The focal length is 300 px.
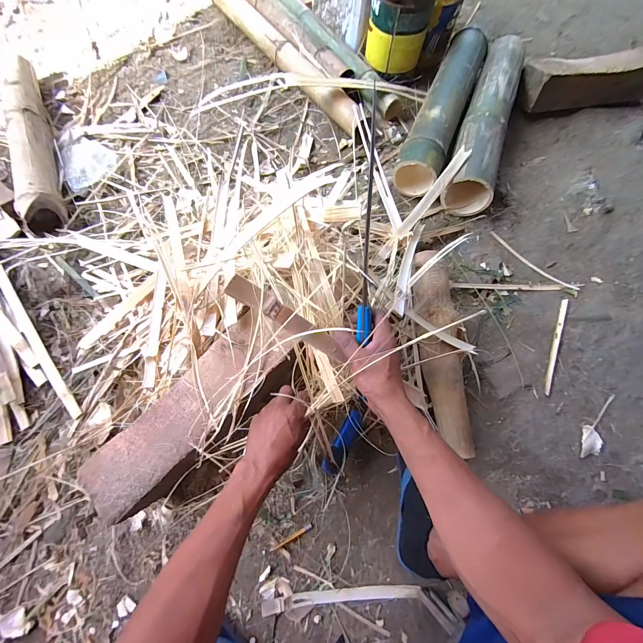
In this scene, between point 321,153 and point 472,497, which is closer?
point 472,497

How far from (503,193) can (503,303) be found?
1.154ft

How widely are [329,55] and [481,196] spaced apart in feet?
2.115

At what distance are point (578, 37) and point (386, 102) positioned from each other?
95.0 cm

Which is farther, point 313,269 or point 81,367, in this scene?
point 81,367

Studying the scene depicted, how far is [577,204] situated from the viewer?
0.857 m

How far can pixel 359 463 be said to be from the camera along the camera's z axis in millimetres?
622

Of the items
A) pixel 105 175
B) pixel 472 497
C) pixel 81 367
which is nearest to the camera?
pixel 472 497

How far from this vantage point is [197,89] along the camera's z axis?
945 millimetres

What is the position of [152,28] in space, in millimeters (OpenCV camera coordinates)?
(-605, -1051, 1092)

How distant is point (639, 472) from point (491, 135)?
808 mm

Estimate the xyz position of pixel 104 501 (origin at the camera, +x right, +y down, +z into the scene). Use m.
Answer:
(-0.335, 0.278, 0.470)

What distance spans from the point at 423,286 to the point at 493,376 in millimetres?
257

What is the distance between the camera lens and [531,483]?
2.060 feet

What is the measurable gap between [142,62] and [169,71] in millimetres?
126

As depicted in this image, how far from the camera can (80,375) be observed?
2.069 ft

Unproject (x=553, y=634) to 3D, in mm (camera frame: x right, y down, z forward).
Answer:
(190, 257, 250)

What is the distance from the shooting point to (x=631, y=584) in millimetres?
275

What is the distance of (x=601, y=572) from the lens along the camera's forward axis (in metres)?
0.299

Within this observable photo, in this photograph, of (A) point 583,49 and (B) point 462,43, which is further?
(A) point 583,49

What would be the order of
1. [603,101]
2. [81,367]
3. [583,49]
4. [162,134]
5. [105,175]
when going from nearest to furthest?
[81,367] < [105,175] < [162,134] < [603,101] < [583,49]

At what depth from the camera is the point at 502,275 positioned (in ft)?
2.488

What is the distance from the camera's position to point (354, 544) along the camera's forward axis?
590 millimetres
